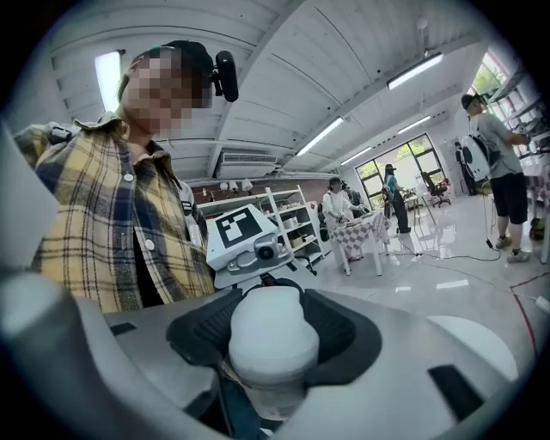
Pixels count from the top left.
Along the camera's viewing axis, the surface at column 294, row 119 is 1948 millimetres out.
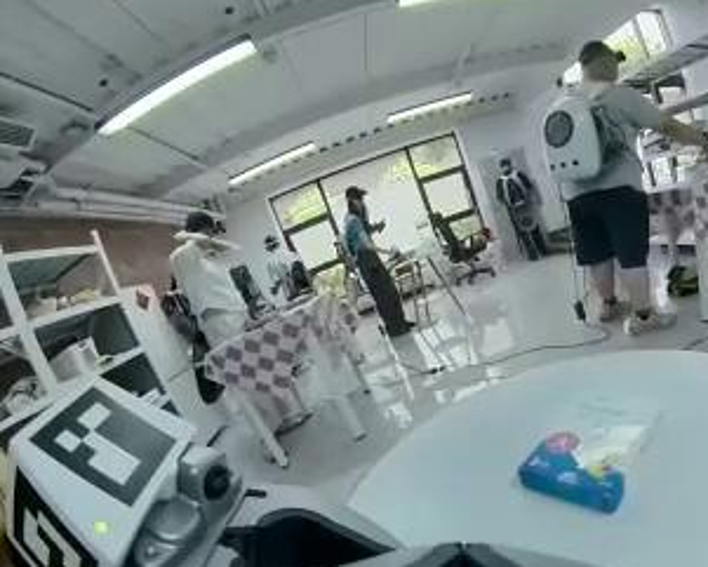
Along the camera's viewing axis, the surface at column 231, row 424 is 3213 millimetres out.
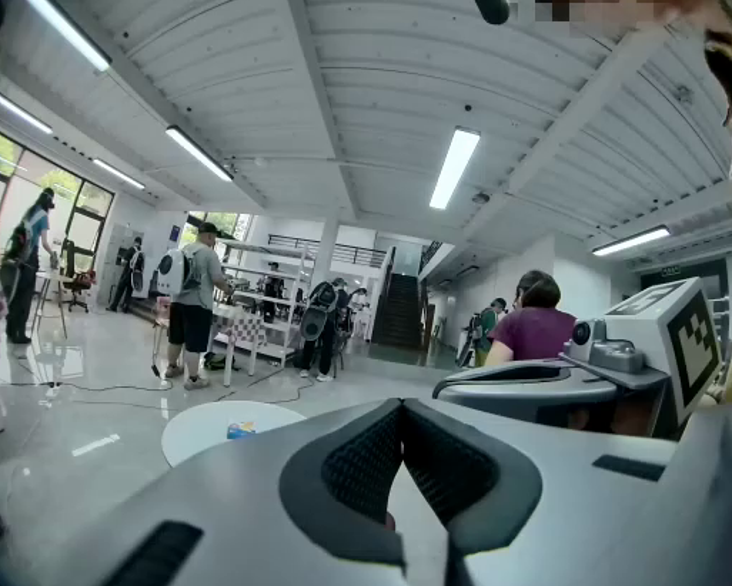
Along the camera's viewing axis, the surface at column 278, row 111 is 1780 millimetres out.
